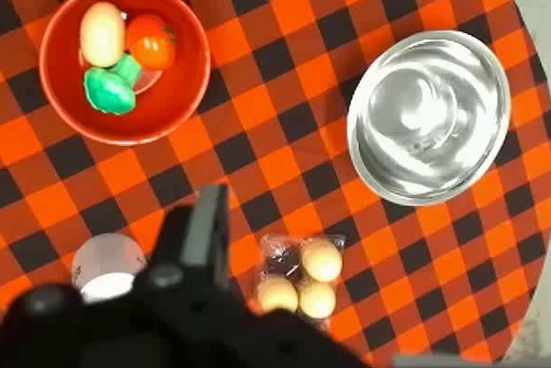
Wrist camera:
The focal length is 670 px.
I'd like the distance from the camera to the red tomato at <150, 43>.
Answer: The range from the camera to the red tomato at <150, 43> is 65.8 centimeters.
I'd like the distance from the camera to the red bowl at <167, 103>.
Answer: The range from the camera to the red bowl at <167, 103> is 70.6 centimeters.
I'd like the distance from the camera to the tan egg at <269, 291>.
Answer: The range from the camera to the tan egg at <269, 291> is 76.0 centimeters.
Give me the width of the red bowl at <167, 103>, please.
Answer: Width-wise, the red bowl at <167, 103> comes in at 16.0 centimeters.
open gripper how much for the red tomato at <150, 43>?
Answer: To fit around the red tomato at <150, 43>, the fingers should spread 4.8 centimeters.
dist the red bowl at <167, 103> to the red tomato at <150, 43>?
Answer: The distance of the red bowl at <167, 103> from the red tomato at <150, 43> is about 7.4 centimeters.
